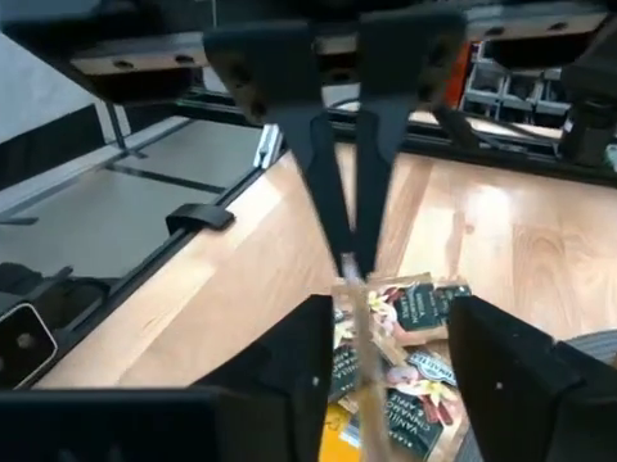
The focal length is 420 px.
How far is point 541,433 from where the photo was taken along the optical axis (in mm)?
60

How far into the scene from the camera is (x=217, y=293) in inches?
12.76

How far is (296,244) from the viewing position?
1.227 feet

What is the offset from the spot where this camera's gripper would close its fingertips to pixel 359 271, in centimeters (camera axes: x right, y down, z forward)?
(-0.6, -0.7, 1.5)

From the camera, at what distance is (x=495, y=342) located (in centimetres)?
7.5

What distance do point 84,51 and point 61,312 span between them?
0.202 metres

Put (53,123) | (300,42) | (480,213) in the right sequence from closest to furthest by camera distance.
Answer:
(300,42)
(480,213)
(53,123)

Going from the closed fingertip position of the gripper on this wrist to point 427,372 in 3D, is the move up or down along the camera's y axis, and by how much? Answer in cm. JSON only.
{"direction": "down", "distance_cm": 6.8}

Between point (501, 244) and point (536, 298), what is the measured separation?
7.2 cm

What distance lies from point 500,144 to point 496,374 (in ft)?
1.617

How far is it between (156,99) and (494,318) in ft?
0.483

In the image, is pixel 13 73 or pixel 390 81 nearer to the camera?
pixel 390 81

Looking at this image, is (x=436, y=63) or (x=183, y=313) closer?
(x=436, y=63)

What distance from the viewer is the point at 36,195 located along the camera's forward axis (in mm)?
2079

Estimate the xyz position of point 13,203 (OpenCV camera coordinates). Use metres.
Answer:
(-1.310, -0.123, 1.995)

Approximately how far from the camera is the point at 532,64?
0.150m

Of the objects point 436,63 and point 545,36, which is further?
point 545,36

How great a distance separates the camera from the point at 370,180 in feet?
0.394

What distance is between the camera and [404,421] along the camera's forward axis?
22.0 centimetres

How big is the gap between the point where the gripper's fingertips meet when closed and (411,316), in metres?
0.181

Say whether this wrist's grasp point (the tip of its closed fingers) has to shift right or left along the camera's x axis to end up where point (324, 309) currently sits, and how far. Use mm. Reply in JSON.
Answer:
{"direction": "left", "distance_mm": 18}

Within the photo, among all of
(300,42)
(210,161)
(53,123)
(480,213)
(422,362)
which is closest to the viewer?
(300,42)

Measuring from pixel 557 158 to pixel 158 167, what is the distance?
2.164m

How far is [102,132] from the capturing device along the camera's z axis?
7.723ft

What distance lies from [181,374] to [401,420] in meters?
0.135

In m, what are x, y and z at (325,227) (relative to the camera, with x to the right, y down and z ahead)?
(0.005, -0.001, 0.123)

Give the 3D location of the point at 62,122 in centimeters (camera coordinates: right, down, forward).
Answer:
(-117.5, -52.1, 212.6)
